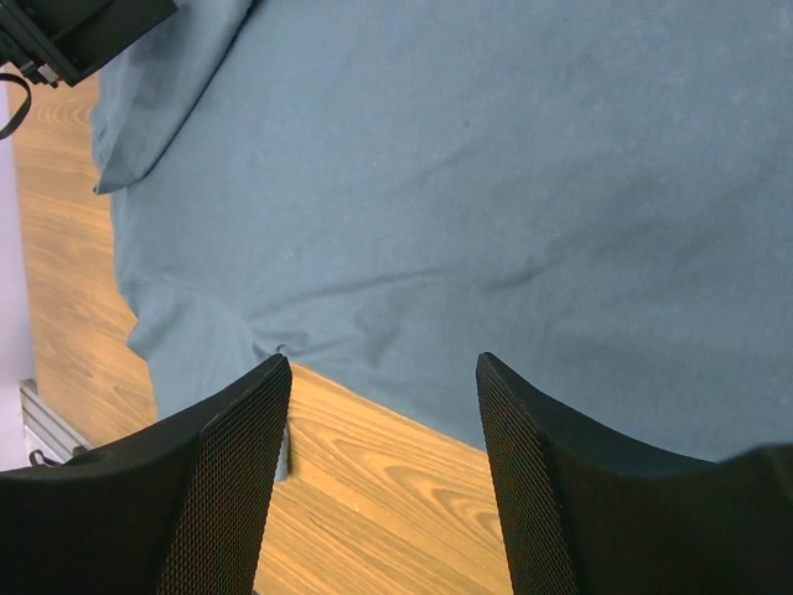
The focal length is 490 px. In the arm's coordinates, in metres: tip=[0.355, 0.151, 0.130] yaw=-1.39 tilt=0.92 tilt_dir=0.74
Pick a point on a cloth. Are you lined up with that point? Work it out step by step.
Cloth: at (400, 189)
Where the gripper would land if lowered straight down: (519, 314)
Gap right in the image ≈ -0.068 m
Gap up in the image ≈ 0.064 m
Image right, in the arm's axes = (cos(yaw), sin(yaw)) = (cos(-1.39), sin(-1.39)) = (0.180, -0.984)
Image up, in the arm's axes = (-sin(yaw), cos(yaw)) = (0.984, 0.180)
Move = gap right * image right + gap up * image up = -0.068 * (0.180, -0.984) + 0.064 * (0.984, 0.180) = (0.051, 0.078) m
Target = tip + move = (0.355, 0.151) + (0.051, 0.078) = (0.406, 0.229) m
Length of the move = sqrt(0.051^2 + 0.078^2) = 0.093 m
Lined up (within 0.02 m)? 0.093 >= 0.02, so no
